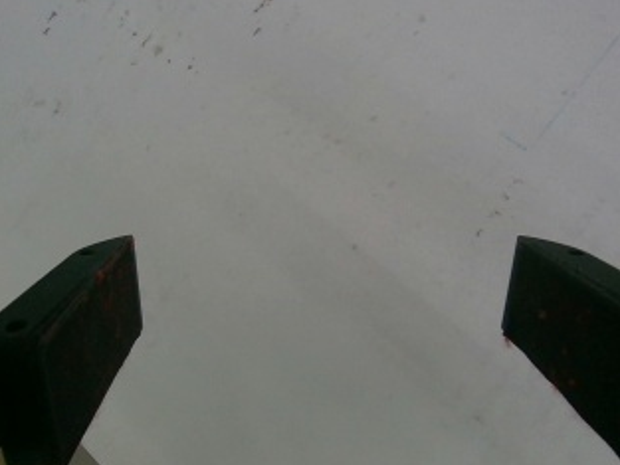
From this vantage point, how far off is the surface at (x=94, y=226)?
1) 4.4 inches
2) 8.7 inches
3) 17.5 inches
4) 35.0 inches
2
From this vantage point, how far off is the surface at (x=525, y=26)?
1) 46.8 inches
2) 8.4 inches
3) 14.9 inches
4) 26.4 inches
2
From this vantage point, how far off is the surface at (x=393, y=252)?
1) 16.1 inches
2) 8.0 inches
2
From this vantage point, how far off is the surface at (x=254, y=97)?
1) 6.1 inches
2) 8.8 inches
2
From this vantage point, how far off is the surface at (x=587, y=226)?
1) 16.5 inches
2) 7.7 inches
2
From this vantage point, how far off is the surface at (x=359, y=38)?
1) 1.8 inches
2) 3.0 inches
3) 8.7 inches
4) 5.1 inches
3
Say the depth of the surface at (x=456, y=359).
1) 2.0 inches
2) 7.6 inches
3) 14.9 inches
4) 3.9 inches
2
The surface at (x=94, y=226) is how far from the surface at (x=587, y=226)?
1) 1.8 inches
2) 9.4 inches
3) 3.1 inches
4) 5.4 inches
2
